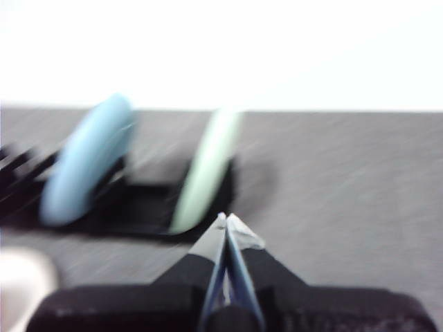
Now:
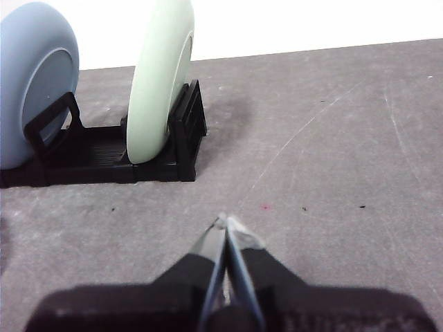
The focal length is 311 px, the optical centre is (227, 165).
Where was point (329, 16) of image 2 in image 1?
[355, 85]
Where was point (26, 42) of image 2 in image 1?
[103, 131]
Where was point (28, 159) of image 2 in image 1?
[87, 213]
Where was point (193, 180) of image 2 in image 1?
hidden
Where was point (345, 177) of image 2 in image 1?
[357, 264]
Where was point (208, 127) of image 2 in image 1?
[238, 191]
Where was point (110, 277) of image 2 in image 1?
out of view
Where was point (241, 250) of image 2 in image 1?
on the gripper
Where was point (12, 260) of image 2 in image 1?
hidden
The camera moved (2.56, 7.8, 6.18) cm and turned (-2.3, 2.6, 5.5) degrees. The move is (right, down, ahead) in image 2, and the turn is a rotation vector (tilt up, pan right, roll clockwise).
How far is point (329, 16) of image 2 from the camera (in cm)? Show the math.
Same point in image 1: (355, 85)
Lens distortion: small
Without the rotation = (355, 85) rotated by (2.3, -2.6, -5.5) degrees = (331, 62)
Parallax in y = 62 - 16 = 46 px
Pixels from centre = 62 - 165 = -103 px
Depth = (focal length · move down - pixels from centre · move ahead) / parallax = (311 · 7.8 - (-103) · 6.18) / 46 = (2425.8 - (-636.54)) / 46 = 3062.34 / 46 = 66.6 cm
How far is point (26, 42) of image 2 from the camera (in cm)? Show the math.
Same point in image 1: (103, 131)
Lens distortion: small
Without the rotation = (103, 131) rotated by (2.3, -2.6, -5.5) degrees = (82, 131)
Parallax in y = 131 - 42 = 89 px
Pixels from centre = 131 - 165 = -34 px
Depth = (focal length · move down - pixels from centre · move ahead) / parallax = (311 · 7.8 - (-34) · 6.18) / 89 = (2425.8 - (-210.12)) / 89 = 2635.92 / 89 = 29.6 cm
